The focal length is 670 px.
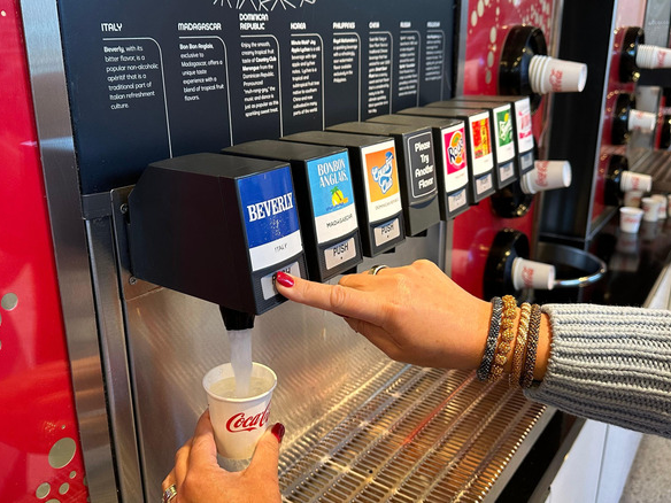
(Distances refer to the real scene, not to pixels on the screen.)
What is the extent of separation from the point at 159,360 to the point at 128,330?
0.07m

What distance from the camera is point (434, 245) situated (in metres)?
1.41

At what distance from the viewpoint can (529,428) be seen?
3.79 ft

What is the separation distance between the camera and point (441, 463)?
3.42 feet

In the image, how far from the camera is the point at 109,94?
2.33 ft

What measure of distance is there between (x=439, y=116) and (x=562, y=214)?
3.48 feet

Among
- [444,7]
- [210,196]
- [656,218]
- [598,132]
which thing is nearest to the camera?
[210,196]

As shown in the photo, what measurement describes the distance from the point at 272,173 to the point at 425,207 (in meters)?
0.35

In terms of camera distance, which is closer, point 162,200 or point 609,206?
point 162,200

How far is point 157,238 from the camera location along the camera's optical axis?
72cm

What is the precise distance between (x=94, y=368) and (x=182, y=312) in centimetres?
14

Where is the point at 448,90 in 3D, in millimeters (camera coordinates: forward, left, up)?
(1353, -226, 324)

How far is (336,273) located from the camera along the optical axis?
30.9 inches

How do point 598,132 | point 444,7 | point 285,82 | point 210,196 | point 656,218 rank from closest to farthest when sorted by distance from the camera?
point 210,196, point 285,82, point 444,7, point 598,132, point 656,218

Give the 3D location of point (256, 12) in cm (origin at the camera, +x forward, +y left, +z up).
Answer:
(87, 10, 31)

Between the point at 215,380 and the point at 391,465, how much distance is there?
362 mm

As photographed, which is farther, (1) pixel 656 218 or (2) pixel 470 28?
(1) pixel 656 218

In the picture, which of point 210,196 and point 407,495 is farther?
point 407,495

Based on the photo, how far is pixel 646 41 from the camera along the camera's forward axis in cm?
250

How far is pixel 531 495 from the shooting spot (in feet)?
3.42

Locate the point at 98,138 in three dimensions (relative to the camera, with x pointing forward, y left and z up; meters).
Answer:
(0.71, 0.26, 0.12)

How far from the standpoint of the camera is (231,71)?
2.80 feet

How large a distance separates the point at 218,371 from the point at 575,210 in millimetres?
1475
